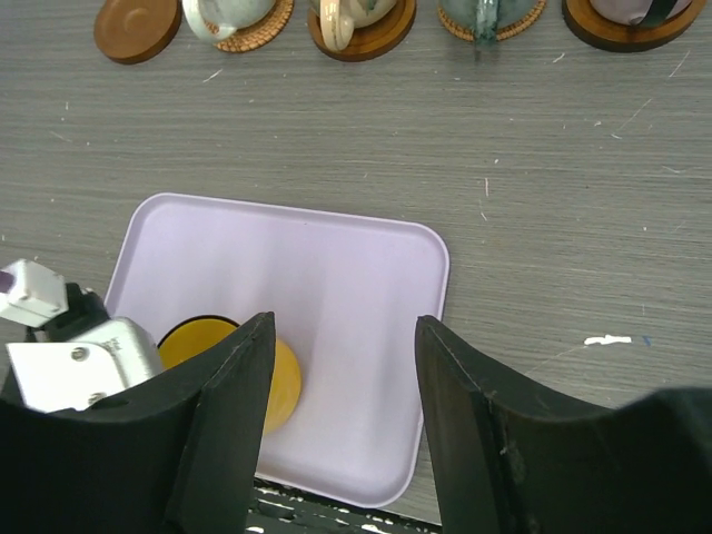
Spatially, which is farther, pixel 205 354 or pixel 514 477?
pixel 205 354

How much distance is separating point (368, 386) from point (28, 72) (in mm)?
563

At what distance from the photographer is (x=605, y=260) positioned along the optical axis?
13.03 inches

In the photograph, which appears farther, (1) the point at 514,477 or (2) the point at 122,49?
(2) the point at 122,49

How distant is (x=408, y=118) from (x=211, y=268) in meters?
0.228

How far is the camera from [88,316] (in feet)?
0.577

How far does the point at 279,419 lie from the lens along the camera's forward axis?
13.47 inches

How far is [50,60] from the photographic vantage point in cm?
52.9

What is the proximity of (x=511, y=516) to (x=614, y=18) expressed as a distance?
1.410 feet

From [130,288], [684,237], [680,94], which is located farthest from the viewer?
[130,288]

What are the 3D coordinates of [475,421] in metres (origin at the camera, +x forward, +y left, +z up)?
(0.076, -0.022, -0.026)

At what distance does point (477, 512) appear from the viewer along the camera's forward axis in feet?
0.257

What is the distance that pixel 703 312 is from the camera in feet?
1.010

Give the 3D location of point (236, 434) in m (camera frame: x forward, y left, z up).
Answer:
(0.099, 0.026, -0.037)

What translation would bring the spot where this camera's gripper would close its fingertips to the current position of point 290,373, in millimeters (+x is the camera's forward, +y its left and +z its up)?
(192, 44, -61)

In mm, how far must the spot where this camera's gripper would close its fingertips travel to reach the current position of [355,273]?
223

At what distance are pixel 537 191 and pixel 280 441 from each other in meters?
0.291

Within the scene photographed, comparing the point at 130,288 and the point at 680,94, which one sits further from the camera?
the point at 130,288

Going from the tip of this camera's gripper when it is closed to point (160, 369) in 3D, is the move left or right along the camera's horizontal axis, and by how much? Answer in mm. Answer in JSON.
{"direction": "left", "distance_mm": 78}

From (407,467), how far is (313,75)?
369mm

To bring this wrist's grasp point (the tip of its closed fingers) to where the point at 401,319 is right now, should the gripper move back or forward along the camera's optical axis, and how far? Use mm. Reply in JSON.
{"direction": "forward", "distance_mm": 204}

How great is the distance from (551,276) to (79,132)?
51.1 cm

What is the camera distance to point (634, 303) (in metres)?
0.319

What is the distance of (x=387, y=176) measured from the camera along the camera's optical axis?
0.390m

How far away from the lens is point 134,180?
45.4 cm

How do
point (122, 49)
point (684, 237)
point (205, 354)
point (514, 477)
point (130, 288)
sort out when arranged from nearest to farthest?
1. point (514, 477)
2. point (205, 354)
3. point (684, 237)
4. point (130, 288)
5. point (122, 49)

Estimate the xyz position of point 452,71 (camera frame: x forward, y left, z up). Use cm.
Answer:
(40.2, -9.4, 18.5)
